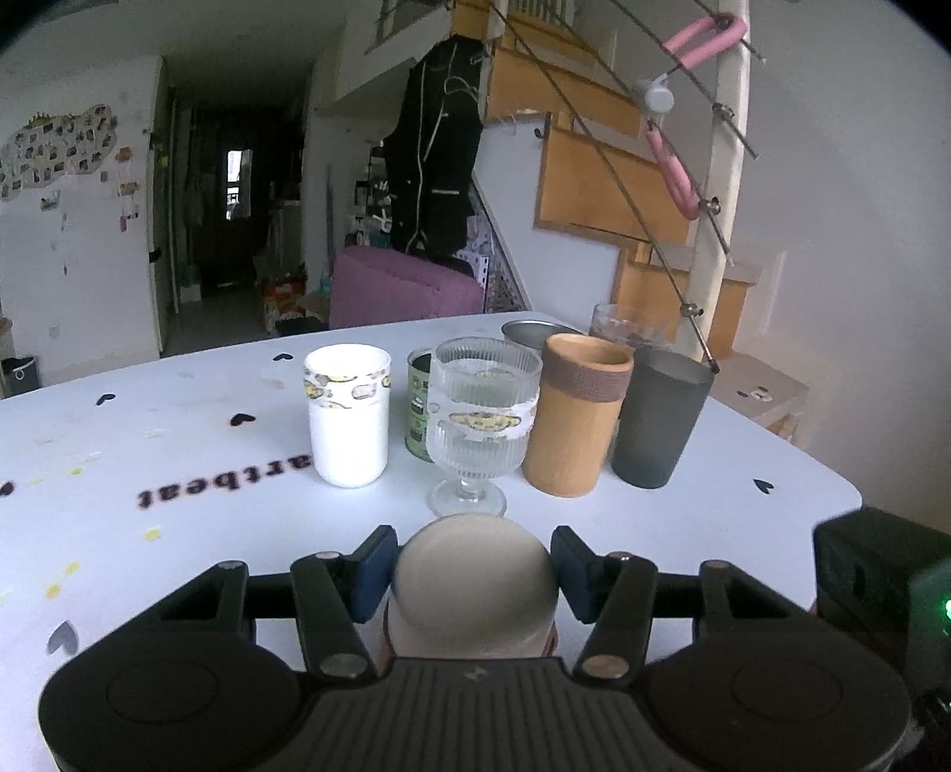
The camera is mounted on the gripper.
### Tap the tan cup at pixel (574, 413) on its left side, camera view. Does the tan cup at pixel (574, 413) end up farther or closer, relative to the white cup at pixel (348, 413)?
Farther.

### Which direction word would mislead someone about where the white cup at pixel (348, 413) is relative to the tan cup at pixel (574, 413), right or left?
Right.

